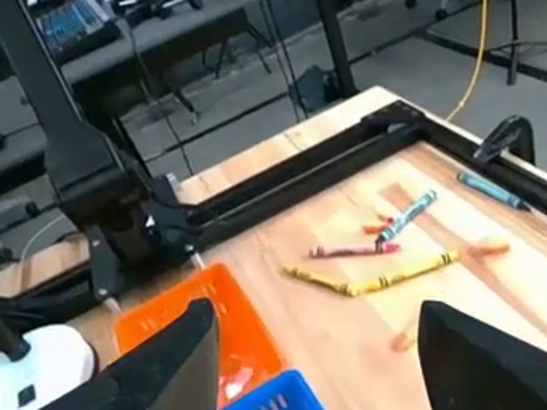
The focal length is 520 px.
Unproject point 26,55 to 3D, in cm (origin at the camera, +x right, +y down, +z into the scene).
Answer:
(-22.4, -13.6, 48.1)

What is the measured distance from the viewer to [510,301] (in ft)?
1.363

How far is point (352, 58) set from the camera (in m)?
3.148

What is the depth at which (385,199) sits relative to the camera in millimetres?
574

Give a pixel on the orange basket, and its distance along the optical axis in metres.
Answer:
[243, 330], 0.464 metres

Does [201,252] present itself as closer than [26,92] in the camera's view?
No

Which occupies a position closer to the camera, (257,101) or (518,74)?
(518,74)

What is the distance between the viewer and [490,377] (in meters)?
0.075

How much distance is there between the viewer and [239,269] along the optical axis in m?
0.560

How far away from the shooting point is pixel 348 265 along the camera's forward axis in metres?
0.511

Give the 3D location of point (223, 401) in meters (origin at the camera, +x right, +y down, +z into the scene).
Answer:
(-0.040, 0.161, 0.418)

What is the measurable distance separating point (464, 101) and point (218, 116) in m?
1.380

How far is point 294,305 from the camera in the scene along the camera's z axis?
49.2 centimetres

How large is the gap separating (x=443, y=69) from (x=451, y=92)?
276 mm

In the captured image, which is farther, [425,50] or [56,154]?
[425,50]

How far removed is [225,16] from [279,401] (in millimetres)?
740

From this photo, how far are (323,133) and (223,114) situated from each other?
2407 millimetres

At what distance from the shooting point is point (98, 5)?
1.068m
